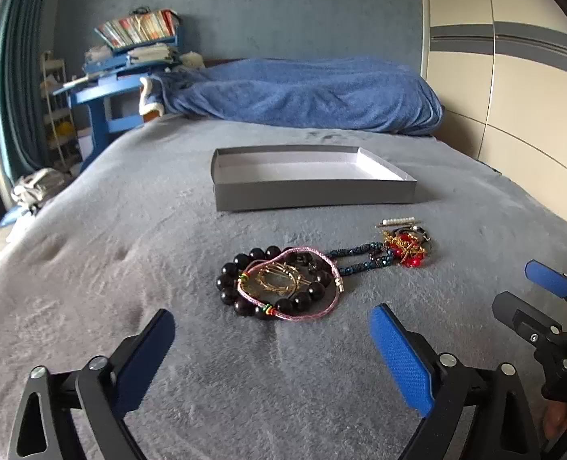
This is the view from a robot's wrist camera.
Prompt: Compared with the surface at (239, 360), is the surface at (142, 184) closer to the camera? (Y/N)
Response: N

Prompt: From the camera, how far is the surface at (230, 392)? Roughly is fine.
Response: 12 cm

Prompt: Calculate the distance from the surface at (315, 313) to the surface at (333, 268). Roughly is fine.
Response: 4 cm

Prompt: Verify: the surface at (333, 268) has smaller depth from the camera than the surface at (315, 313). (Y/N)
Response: N

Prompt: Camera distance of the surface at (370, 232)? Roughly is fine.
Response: 27 cm

